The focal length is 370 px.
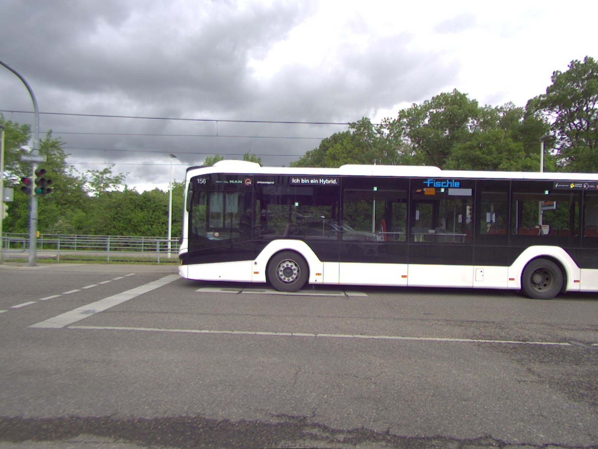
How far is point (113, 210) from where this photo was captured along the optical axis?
2854cm

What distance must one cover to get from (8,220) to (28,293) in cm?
2720

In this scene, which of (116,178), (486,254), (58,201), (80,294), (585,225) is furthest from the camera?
(116,178)

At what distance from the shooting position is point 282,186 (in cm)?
875

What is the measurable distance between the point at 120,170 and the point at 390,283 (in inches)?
1397

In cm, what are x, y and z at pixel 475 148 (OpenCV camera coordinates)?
(1568, -648, 3273)

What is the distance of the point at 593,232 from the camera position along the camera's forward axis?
9.01 meters

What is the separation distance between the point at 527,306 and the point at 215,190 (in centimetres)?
719

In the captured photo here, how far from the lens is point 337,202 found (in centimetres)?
861

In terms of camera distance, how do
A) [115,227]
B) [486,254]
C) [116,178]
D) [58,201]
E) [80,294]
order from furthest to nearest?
1. [116,178]
2. [58,201]
3. [115,227]
4. [486,254]
5. [80,294]

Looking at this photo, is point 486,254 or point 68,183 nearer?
point 486,254

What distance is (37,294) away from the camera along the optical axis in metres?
7.52

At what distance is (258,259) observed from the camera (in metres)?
8.74

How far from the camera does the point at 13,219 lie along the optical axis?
28.9 meters

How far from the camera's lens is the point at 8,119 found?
34.4 meters

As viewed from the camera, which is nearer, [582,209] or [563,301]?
[563,301]

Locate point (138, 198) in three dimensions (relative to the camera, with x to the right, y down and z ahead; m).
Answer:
(-12.41, -1.91, 28.45)

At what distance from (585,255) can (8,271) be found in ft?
50.4

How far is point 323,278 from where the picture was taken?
8713 millimetres

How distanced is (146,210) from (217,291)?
22540 mm

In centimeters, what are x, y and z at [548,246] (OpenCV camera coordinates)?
(581, 48, 858)

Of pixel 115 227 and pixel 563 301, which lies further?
pixel 115 227

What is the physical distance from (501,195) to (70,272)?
503 inches
